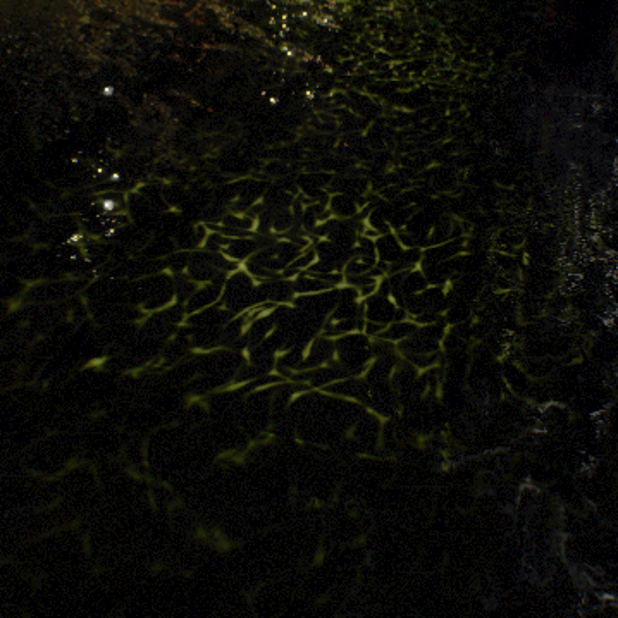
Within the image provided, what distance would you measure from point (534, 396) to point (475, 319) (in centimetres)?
143

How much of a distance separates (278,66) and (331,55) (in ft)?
6.21

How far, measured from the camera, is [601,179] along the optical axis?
8899 millimetres

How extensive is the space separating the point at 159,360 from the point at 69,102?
536 centimetres

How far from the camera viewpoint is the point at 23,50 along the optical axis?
28.6ft

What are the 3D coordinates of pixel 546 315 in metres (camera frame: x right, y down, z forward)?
(3.25, 0.08, 7.22)

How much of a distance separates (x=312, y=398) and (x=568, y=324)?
3.44 metres

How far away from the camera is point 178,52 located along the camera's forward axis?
12553 millimetres

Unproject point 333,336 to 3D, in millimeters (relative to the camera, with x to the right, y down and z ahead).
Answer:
(367, 352, 7751)

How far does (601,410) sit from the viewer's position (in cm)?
593

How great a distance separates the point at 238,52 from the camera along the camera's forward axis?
1383 cm

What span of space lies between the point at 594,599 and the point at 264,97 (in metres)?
11.5

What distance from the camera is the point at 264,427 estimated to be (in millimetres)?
6595

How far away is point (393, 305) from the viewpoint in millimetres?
8075

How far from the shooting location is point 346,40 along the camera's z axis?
15.8m

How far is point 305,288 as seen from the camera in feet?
27.8

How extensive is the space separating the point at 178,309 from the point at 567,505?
5584mm

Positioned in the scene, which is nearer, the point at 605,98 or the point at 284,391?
the point at 284,391

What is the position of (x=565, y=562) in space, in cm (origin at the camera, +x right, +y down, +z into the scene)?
(236, 229, 504)
